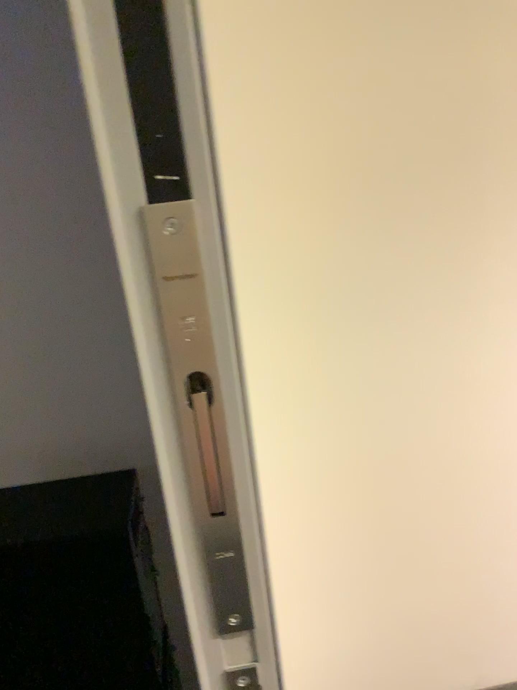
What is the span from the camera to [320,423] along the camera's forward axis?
133 cm

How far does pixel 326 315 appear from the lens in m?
1.25

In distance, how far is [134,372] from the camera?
1.21 m

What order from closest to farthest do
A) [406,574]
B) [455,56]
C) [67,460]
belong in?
[455,56]
[67,460]
[406,574]

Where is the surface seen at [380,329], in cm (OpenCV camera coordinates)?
(27, -2, 127)

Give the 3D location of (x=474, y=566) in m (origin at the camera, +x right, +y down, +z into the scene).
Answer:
(0.58, 0.61, 1.54)

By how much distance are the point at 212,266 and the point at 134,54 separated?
0.12m

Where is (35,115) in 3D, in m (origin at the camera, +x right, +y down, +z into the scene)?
(-0.40, -0.40, 1.04)

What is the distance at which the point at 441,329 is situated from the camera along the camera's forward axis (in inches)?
50.9

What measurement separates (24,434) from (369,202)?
880mm

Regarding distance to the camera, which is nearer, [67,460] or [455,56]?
[455,56]

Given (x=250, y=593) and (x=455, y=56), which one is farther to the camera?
(x=455, y=56)

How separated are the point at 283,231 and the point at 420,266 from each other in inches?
12.3

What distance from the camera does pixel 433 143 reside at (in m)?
1.15

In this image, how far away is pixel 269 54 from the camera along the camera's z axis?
106cm

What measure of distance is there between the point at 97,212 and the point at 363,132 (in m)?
0.54

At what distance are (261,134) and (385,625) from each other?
1311 millimetres

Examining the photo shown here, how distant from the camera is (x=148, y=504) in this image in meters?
1.29

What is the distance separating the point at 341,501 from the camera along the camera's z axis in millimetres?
1413

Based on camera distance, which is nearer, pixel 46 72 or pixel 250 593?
pixel 250 593

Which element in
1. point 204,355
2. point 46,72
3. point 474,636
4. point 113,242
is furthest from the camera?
point 474,636

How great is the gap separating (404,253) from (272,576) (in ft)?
2.77

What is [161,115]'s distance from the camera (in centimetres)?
33
